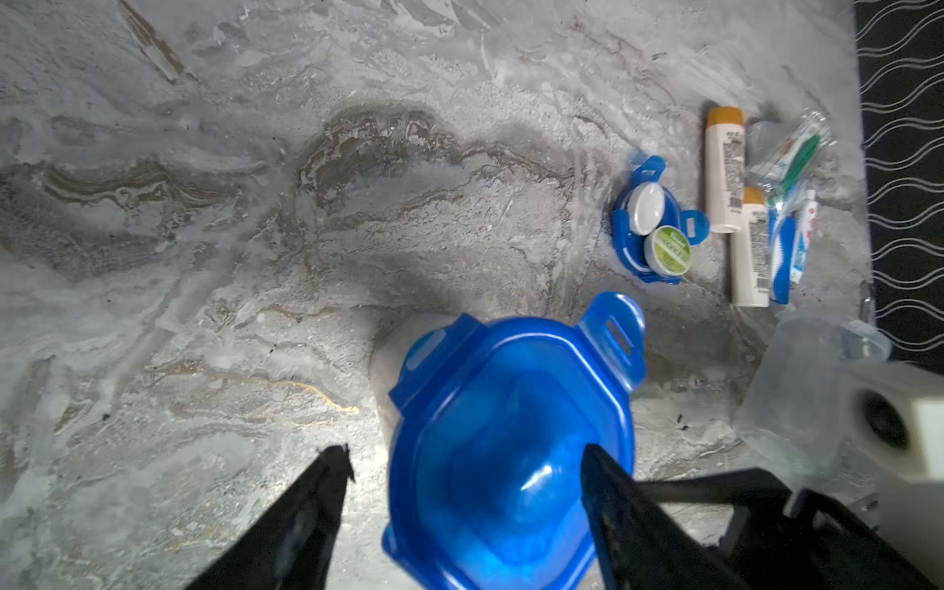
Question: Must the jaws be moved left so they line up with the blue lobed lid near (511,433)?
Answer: nope

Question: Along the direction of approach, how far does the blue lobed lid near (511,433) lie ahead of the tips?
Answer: Around 0.4 in to go.

